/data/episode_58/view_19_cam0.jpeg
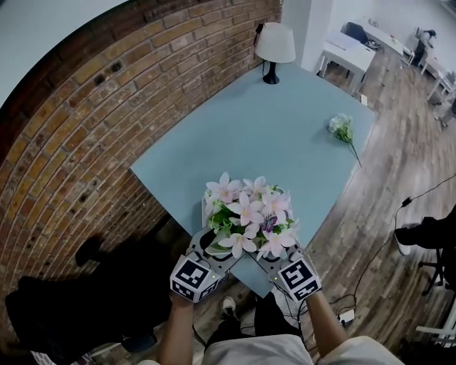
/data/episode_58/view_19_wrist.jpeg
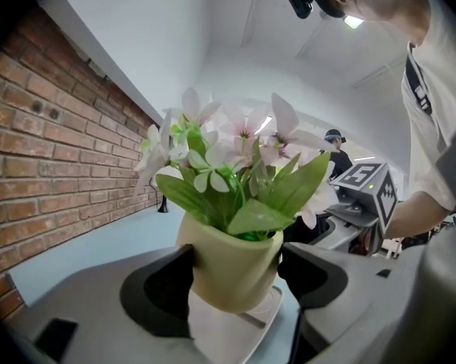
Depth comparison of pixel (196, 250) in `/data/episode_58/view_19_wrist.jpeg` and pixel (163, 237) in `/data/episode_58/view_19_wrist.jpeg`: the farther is pixel (163, 237) in `/data/episode_58/view_19_wrist.jpeg`.
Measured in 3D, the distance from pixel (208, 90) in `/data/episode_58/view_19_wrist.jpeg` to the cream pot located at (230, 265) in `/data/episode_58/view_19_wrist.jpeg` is 154.7 cm.
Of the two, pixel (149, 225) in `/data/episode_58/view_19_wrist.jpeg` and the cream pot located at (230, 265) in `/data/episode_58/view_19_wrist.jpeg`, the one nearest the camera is the cream pot located at (230, 265) in `/data/episode_58/view_19_wrist.jpeg`.
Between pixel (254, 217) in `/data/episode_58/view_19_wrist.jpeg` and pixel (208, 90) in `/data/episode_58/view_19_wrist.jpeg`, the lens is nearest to pixel (254, 217) in `/data/episode_58/view_19_wrist.jpeg`.
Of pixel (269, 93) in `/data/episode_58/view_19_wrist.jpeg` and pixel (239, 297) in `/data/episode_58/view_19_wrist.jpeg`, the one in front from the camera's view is pixel (239, 297) in `/data/episode_58/view_19_wrist.jpeg`.
